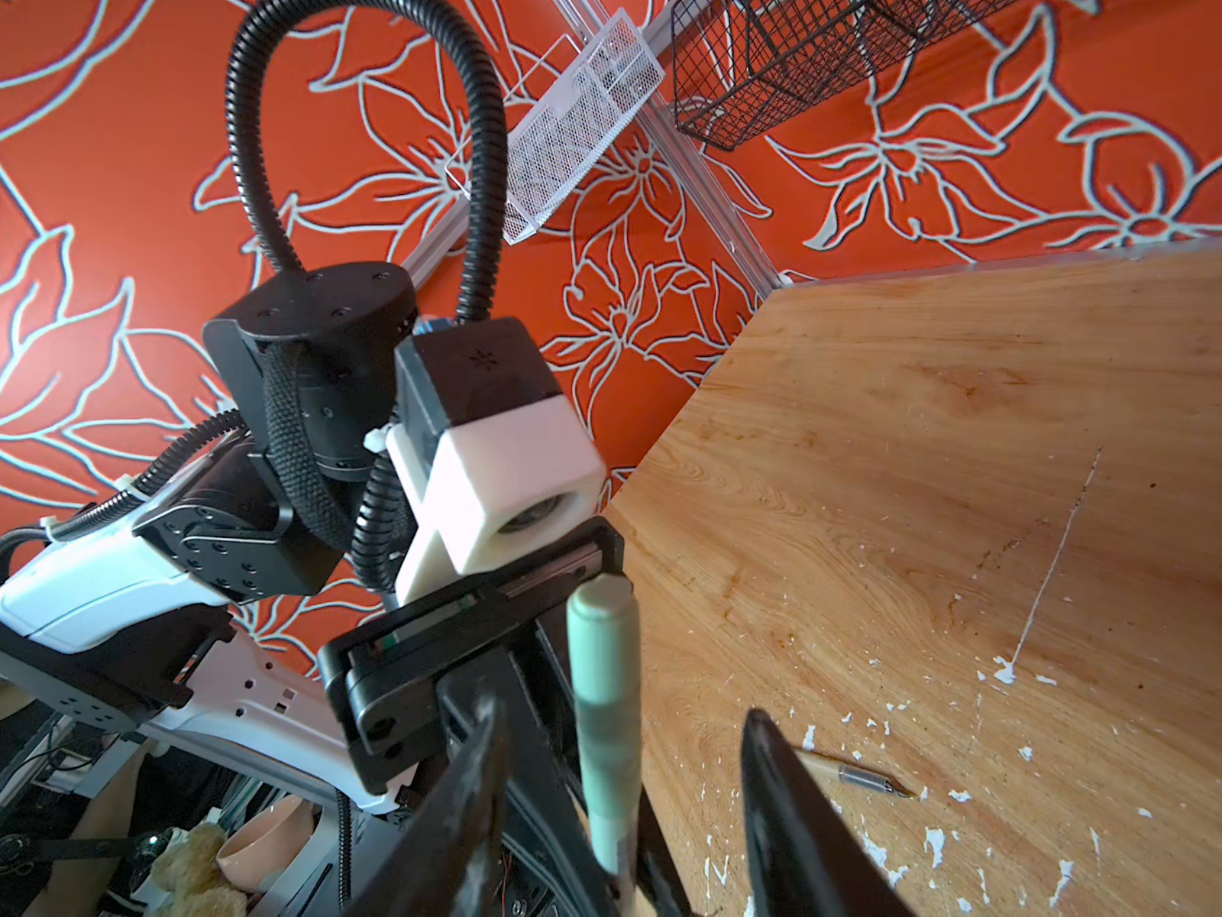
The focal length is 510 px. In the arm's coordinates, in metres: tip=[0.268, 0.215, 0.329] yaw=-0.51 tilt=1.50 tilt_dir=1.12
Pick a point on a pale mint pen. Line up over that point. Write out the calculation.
Pale mint pen: at (602, 616)
Where the gripper would land: (618, 737)
Gap right in the picture: about 0.013 m, after correcting for the viewing angle (in raw pixels, the point is left of the landing spot)
Gap up in the picture: about 0.005 m
Picture right, in the arm's axes = (cos(yaw), sin(yaw)) = (cos(-0.51), sin(-0.51)) = (0.873, -0.488)
Picture up, in the arm's axes = (-sin(yaw), cos(yaw)) = (0.488, 0.873)
Move = gap right * picture right + gap up * picture up = 0.013 * (0.873, -0.488) + 0.005 * (0.488, 0.873) = (0.014, -0.002) m
New position = tip + move = (0.268, 0.215) + (0.014, -0.002) = (0.282, 0.213) m
Length of the move = sqrt(0.014^2 + (-0.002)^2) = 0.014 m
Lined up before the move (within 0.02 m)? 0.014 < 0.02, so yes
